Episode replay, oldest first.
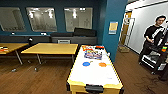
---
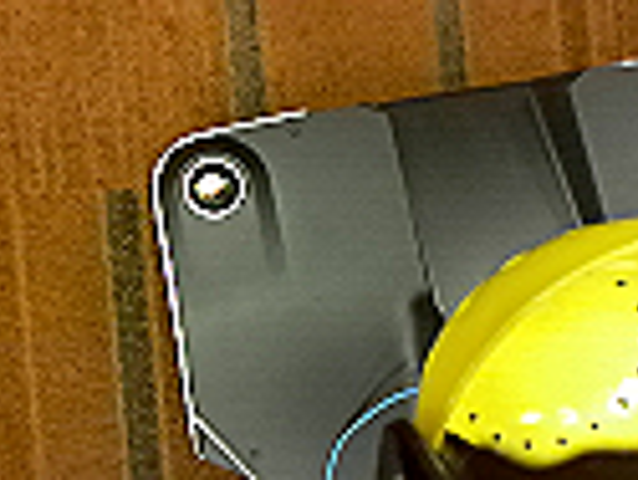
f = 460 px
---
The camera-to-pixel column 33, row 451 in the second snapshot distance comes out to 66.1 cm.
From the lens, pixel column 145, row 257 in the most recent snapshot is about 67.1 cm away.
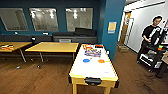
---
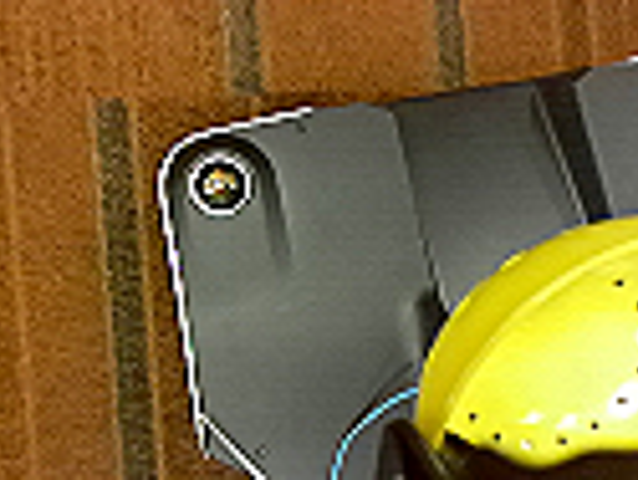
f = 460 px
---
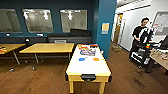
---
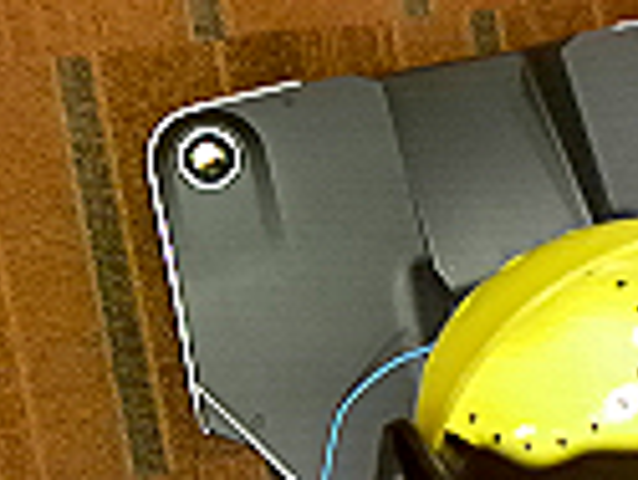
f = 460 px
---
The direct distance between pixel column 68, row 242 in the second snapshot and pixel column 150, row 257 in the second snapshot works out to 11.1 cm.
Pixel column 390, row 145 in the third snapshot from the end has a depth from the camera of 44.6 cm.
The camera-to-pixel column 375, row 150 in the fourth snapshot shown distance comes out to 44.4 cm.
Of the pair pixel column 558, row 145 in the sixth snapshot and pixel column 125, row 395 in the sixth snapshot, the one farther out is pixel column 125, row 395 in the sixth snapshot.
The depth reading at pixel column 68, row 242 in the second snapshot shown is 66.0 cm.
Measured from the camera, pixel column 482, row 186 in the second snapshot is 47.7 cm away.
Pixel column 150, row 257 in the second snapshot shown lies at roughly 67.6 cm from the camera.
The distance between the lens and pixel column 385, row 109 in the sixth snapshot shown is 43.7 cm.
